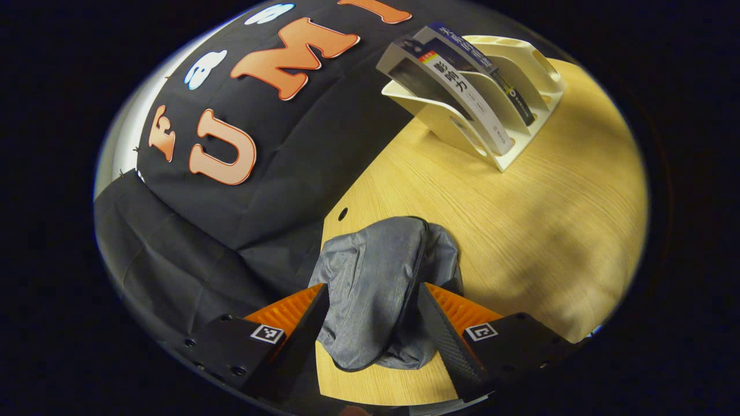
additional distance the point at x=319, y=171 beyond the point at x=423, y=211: 346 mm
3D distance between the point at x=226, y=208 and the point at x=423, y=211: 841 mm
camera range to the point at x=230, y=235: 765 mm
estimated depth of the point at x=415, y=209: 356 mm
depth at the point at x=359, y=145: 652 mm
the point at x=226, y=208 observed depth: 678 mm
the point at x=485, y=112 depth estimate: 177 mm
